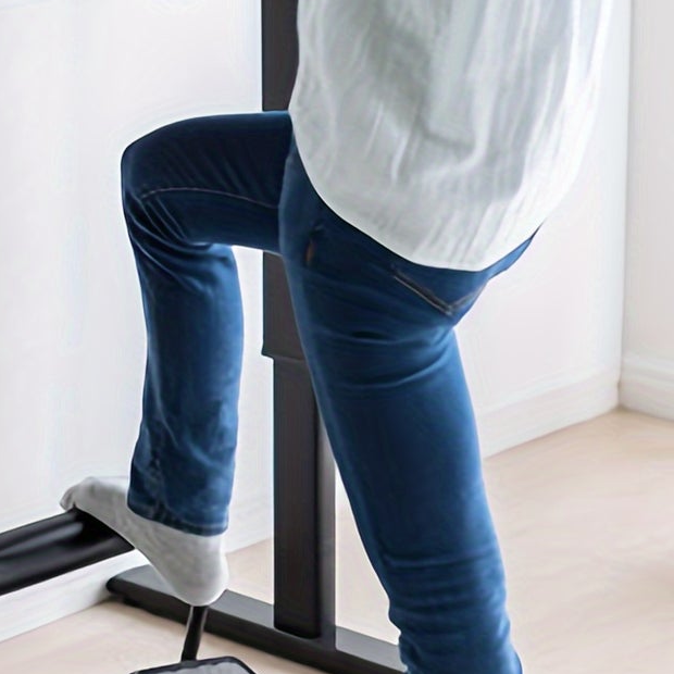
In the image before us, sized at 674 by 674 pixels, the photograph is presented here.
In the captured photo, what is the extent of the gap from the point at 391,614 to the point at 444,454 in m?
0.18

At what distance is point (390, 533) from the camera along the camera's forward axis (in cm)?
368

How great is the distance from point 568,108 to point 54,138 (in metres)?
1.78

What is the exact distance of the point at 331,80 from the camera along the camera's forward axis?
3472 millimetres

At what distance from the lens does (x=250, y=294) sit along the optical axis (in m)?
5.85

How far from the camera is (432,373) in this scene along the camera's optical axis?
11.9 ft

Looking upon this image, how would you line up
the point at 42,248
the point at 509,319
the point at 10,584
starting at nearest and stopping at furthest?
1. the point at 10,584
2. the point at 42,248
3. the point at 509,319

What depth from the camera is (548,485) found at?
6.43 m

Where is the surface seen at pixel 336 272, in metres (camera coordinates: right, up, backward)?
(0.00, 0.05, -3.58)

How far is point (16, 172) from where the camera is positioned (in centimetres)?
519

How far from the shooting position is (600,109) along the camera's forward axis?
22.1 ft

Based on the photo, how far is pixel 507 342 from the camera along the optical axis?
6.63 metres

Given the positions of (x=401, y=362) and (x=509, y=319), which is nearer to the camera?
(x=401, y=362)

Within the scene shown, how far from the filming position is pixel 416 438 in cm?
363

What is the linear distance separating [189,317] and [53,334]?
1217mm

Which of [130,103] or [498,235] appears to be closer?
[498,235]

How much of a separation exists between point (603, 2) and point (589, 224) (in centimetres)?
330

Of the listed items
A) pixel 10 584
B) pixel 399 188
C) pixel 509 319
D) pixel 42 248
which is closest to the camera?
pixel 399 188

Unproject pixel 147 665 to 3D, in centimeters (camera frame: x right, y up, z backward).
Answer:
(-24, -42, -539)

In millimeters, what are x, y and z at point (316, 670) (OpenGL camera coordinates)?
(-25, -419, -5360)

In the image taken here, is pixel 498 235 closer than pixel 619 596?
Yes

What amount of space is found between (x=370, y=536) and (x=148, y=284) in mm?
574

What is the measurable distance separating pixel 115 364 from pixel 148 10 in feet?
1.57
